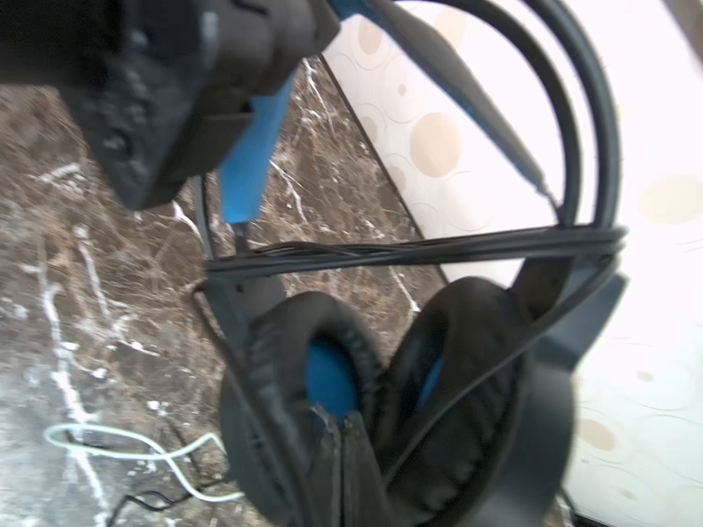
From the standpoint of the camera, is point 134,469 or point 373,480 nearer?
point 373,480

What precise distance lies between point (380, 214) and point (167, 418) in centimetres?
42.9

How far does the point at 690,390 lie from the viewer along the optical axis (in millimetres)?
414

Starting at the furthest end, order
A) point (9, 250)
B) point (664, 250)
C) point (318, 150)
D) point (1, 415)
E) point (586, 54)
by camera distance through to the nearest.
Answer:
point (318, 150) → point (664, 250) → point (9, 250) → point (1, 415) → point (586, 54)

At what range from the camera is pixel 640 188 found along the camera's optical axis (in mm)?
368

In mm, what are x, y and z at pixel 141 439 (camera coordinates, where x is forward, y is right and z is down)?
(308, -222, 174)

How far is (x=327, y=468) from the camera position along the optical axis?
7.0 cm

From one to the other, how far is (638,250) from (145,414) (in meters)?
0.623

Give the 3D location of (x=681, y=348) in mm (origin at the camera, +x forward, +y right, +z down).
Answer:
(404, 435, 105)

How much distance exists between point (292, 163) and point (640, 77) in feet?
1.465

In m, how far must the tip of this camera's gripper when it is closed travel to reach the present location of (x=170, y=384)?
0.322

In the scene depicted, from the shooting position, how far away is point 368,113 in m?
0.605

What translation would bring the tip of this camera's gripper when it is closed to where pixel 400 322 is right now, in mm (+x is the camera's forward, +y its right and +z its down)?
(418, 89, 46)

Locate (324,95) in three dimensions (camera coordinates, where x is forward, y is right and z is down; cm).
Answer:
(56.9, -5.3, -30.6)

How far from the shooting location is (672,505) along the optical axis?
49.1 cm

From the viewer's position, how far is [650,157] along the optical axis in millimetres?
351

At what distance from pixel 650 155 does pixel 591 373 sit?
1.078 feet

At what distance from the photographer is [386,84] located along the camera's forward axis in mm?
552

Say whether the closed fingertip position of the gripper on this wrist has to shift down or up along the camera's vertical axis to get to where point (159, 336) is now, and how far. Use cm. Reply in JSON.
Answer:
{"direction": "down", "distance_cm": 3.0}

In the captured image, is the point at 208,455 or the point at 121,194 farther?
the point at 208,455

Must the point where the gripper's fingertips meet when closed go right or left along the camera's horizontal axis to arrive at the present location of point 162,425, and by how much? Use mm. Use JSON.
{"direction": "left", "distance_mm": 204}

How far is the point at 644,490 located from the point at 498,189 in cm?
53.3

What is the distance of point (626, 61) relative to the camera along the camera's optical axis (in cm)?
33.2

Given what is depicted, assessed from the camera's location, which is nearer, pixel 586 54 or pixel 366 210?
pixel 586 54

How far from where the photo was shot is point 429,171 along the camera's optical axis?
56.5 cm

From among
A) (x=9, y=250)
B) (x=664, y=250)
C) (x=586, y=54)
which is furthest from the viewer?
(x=664, y=250)
